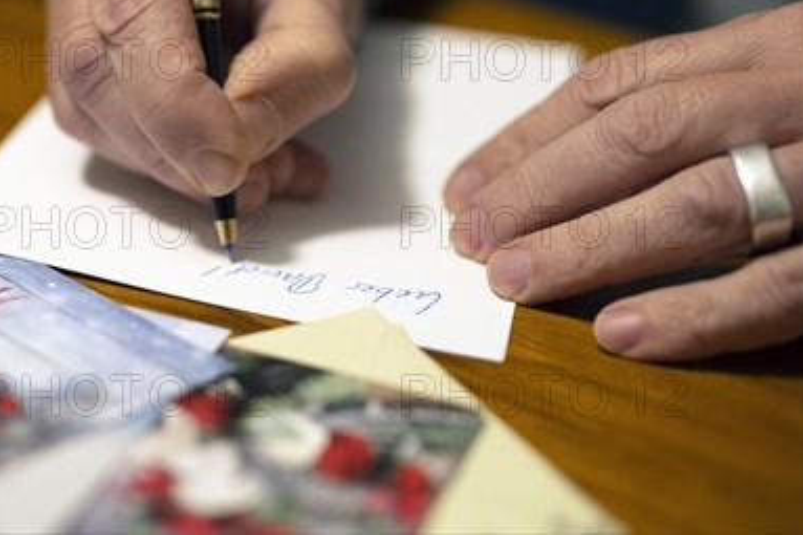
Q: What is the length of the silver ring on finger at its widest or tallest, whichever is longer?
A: Around 25mm, longest side.
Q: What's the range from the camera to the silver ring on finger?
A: That's 402mm.
